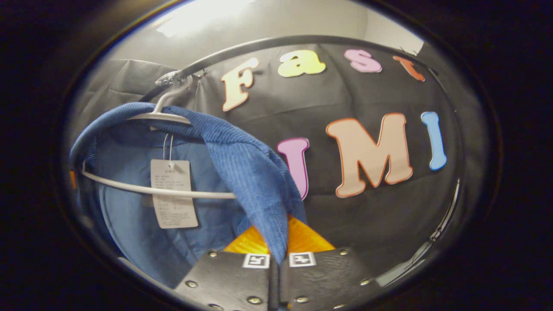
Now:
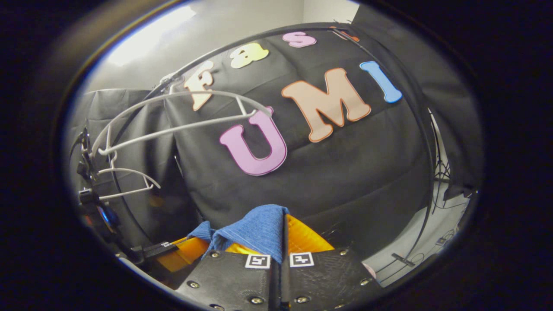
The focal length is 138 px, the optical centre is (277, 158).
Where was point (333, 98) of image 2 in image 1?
[380, 152]
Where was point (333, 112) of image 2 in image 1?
[374, 169]
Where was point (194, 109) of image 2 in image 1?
[224, 108]
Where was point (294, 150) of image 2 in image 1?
[315, 195]
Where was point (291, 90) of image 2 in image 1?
[338, 128]
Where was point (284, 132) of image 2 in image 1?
[311, 174]
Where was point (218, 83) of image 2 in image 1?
[257, 88]
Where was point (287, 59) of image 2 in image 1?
[344, 83]
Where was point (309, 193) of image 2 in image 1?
hidden
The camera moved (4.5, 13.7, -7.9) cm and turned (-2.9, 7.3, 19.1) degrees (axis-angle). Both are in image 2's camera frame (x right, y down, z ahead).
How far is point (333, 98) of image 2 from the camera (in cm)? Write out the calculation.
In image 1: (380, 152)
Lens distortion: too large to triangulate
Depth by eye ≈ 53.9 cm
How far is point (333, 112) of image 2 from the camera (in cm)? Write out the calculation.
In image 1: (374, 169)
Lens distortion: too large to triangulate
Depth by eye ≈ 54.7 cm
